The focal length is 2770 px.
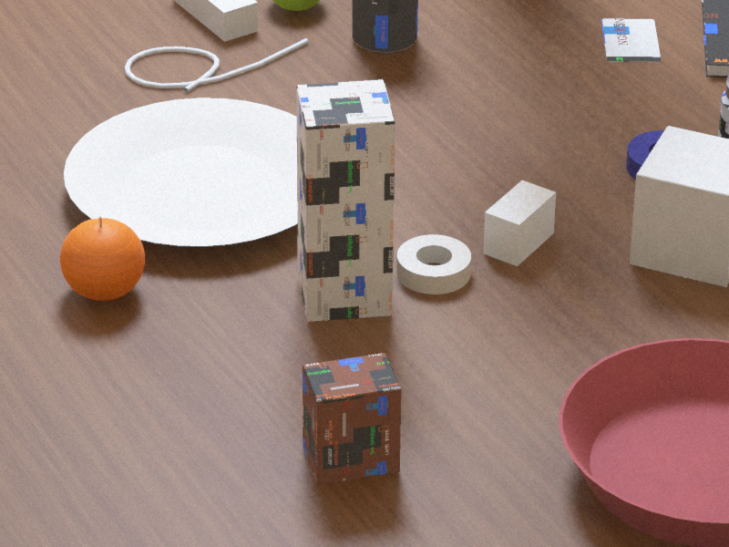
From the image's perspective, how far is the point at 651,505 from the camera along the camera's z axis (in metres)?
2.188

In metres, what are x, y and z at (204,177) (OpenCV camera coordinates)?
(-0.149, -0.089, 2.578)

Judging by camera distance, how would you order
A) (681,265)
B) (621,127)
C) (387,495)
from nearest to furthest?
(387,495) → (681,265) → (621,127)

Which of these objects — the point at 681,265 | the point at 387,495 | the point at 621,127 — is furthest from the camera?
the point at 621,127

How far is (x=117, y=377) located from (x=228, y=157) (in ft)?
1.151

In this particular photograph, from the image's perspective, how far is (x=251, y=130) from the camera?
2631 mm

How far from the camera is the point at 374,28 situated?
2.756m

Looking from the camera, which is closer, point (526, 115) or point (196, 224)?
point (196, 224)

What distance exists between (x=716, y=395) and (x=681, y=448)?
0.252ft

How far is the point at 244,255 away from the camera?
2.479m

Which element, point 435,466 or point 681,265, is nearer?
point 435,466

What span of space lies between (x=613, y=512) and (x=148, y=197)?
599mm

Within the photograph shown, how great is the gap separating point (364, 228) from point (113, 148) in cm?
35.4

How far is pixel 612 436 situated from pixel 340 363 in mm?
237

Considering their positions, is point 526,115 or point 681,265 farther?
point 526,115

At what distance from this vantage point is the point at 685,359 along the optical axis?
7.553 feet

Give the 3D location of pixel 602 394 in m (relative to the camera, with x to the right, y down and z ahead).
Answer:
(0.196, 0.099, 2.273)

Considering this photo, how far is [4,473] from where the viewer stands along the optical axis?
222.1 centimetres

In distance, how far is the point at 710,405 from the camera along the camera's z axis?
2.296 metres

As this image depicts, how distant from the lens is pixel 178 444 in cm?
225.4

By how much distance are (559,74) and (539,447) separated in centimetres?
59.9

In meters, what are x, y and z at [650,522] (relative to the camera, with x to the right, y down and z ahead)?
(0.221, 0.193, 2.140)

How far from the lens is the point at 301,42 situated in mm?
2783
